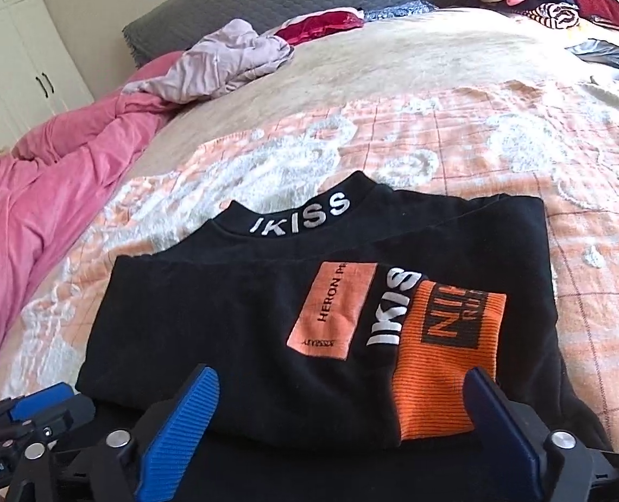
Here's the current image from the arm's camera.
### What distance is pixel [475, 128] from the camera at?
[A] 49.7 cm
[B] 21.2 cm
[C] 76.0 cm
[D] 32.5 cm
[D] 32.5 cm

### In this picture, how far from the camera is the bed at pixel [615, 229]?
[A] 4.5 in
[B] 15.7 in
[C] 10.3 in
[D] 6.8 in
[D] 6.8 in

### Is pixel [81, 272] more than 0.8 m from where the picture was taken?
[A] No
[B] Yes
[A] No

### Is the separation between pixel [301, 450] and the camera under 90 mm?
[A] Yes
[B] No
[B] No

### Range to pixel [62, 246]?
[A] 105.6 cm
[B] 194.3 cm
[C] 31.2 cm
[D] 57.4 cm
[D] 57.4 cm

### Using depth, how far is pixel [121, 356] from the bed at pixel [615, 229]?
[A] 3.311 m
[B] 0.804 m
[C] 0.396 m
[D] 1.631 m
[C] 0.396 m

